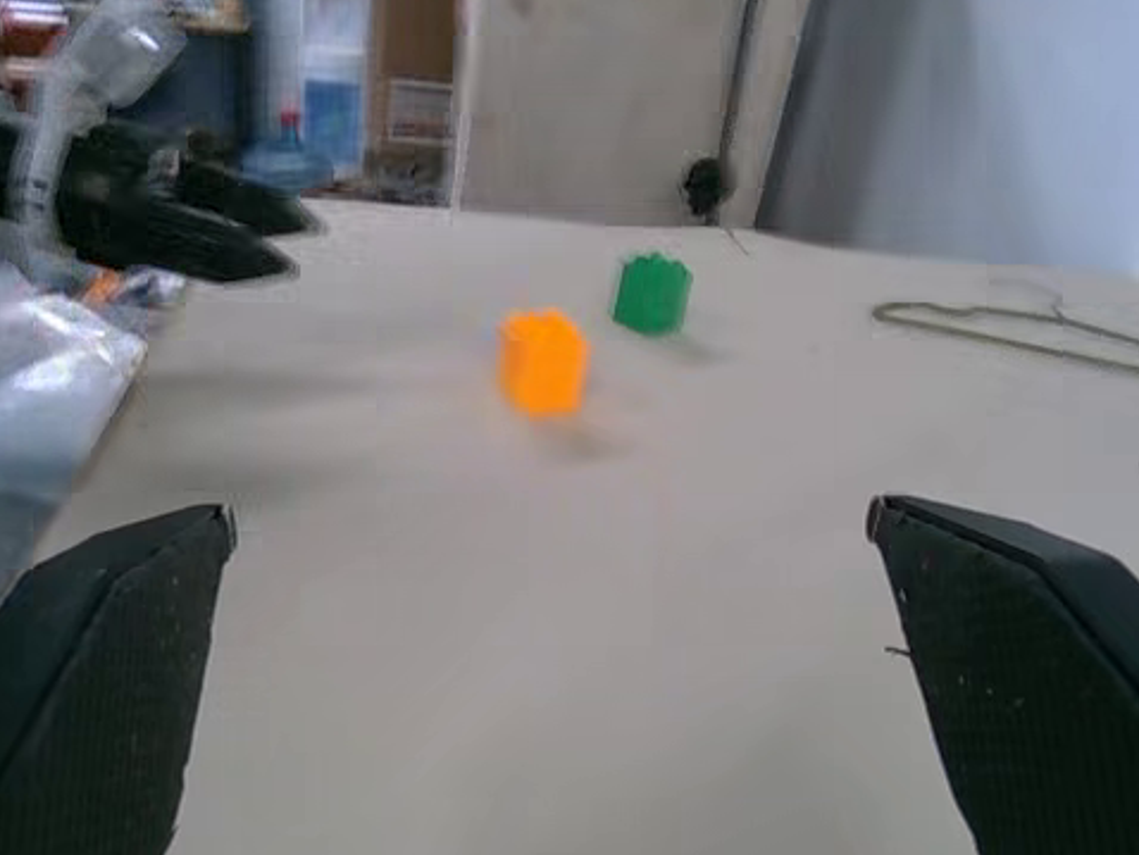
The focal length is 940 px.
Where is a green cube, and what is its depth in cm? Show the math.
Pixel: (654, 286)
Opposite edges: (645, 334), (659, 254)
Size in pixels = √((659 − 645)² + (334 − 254)²) = 81 px
Physical size ≈ 4.9 cm
Depth = focal length × physical size / size in pixels = 940 × 4.9 / 81 = 56.9 cm
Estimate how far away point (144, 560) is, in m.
0.082
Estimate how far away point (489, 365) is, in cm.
50.8
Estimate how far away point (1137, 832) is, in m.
0.064
